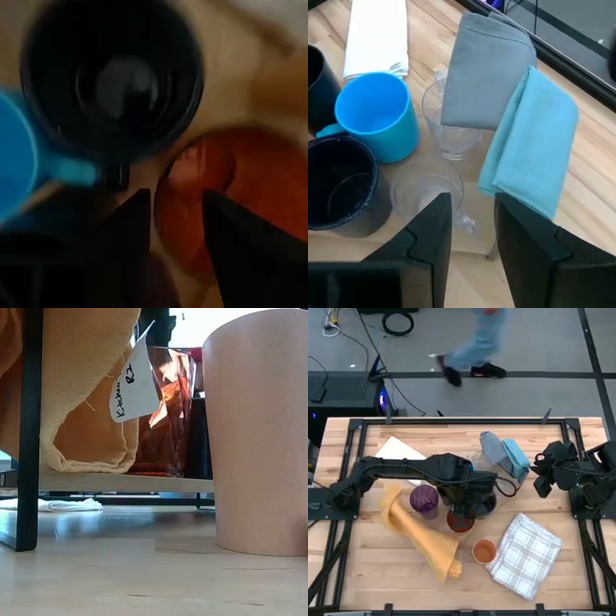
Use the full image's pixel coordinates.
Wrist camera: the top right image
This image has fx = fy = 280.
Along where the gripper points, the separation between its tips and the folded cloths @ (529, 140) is 12.0 cm.
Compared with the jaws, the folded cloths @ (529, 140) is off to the right.
